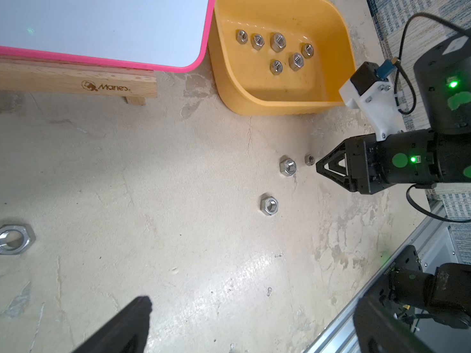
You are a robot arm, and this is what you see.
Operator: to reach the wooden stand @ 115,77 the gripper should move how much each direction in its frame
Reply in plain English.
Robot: Go 12.4 cm left, 8.2 cm up and 14.7 cm forward.
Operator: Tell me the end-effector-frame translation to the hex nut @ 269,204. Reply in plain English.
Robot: The hand-frame displacement from the fingertips to the hex nut @ 269,204 is 1.9 cm right, 7.9 cm down and 21.2 cm forward.
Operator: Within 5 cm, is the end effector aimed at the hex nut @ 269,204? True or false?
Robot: false
